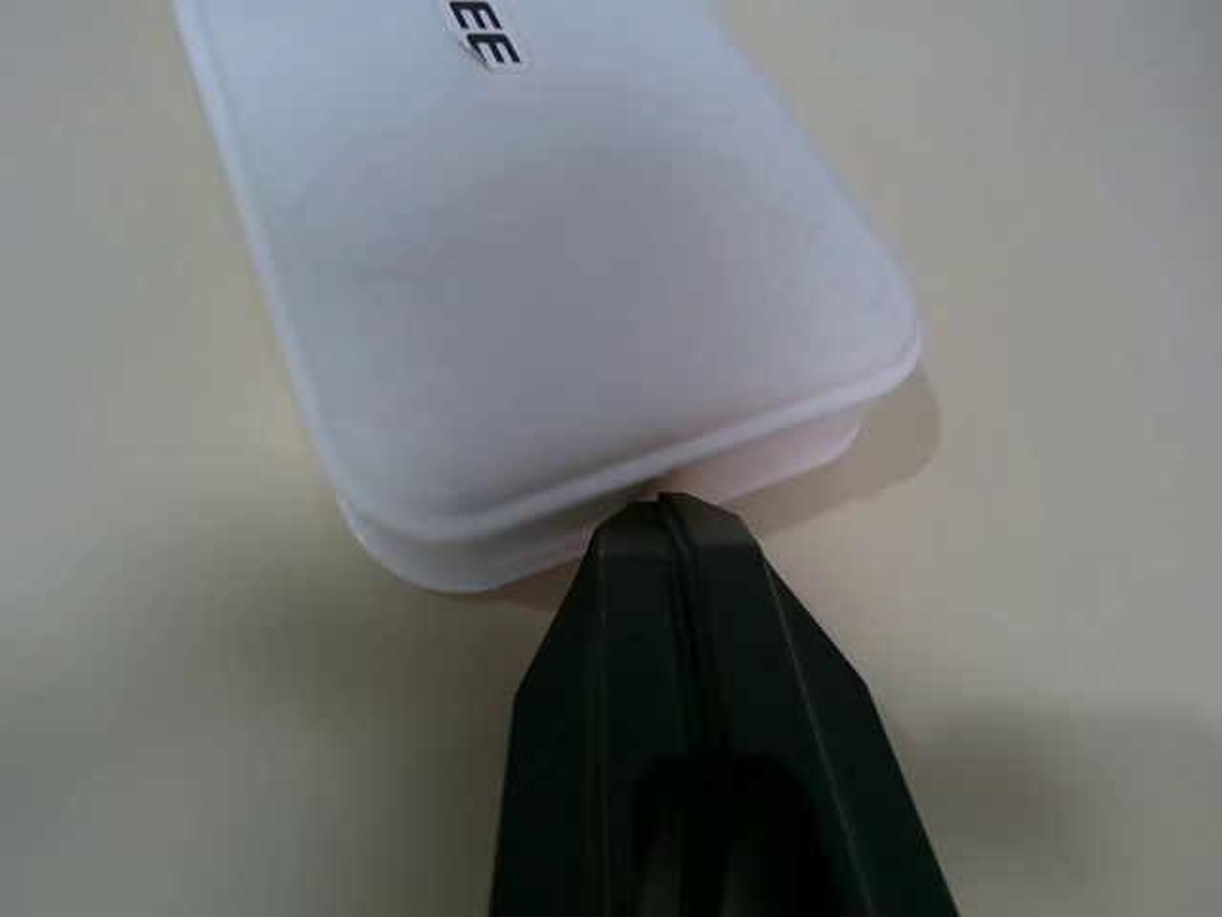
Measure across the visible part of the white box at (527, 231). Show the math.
Actual size: about 8.0 cm
Opposite edges: (274, 314), (808, 140)
Size in pixels = sqrt((808 - 274)^2 + (314 - 140)^2) = 562 px
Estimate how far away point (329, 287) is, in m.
0.089
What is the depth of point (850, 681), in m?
0.064
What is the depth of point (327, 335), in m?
0.087
